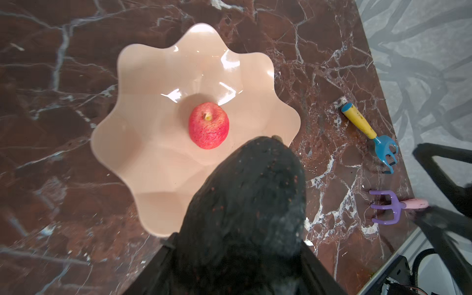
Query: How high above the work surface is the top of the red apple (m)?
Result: 0.056 m
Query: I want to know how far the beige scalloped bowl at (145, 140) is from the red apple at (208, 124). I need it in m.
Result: 0.082 m
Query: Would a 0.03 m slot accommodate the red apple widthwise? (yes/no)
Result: no
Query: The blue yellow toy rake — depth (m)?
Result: 0.397 m
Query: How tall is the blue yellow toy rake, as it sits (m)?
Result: 0.029 m
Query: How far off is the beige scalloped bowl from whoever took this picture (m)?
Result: 0.209 m
